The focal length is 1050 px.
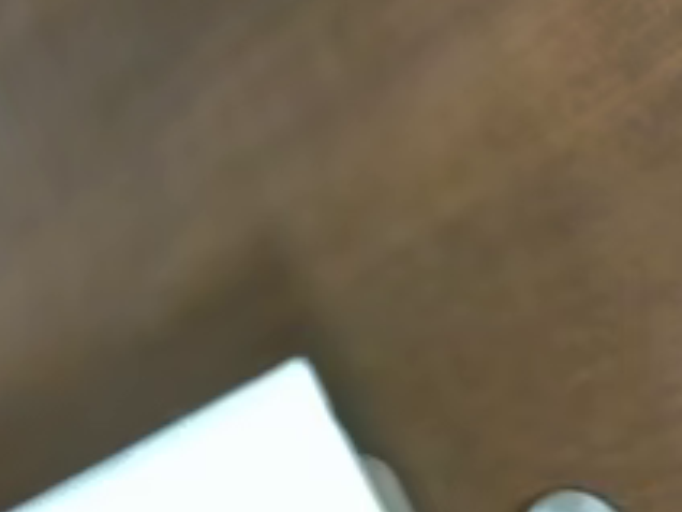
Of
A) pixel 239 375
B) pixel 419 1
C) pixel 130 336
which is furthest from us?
pixel 130 336

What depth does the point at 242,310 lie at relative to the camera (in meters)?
0.30

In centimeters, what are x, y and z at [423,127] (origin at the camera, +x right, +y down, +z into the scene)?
(2.1, -3.2, 26.2)

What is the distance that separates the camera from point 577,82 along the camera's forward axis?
239mm

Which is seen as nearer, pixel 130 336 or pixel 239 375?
pixel 239 375

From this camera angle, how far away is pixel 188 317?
1.020 ft

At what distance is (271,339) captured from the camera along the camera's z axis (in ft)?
0.97

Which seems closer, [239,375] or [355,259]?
[355,259]

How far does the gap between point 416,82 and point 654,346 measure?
87mm

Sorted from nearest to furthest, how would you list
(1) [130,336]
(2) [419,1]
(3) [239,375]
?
(2) [419,1] < (3) [239,375] < (1) [130,336]

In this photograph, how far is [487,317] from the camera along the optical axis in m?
0.26

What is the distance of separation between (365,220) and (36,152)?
113 mm

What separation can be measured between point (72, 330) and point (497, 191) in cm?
14.9

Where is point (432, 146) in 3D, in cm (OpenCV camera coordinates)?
(2.4, -2.7, 26.2)

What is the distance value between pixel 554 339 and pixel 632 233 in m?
0.03

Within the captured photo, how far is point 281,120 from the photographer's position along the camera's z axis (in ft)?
0.94

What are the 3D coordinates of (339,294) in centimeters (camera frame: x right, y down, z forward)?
(0.1, 1.0, 28.2)

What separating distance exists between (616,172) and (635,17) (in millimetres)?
35

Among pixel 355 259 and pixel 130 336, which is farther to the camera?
pixel 130 336

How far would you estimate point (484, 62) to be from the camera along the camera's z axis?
252 mm

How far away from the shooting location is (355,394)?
0.28m

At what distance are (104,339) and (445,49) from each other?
0.462ft

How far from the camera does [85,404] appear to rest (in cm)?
33.8
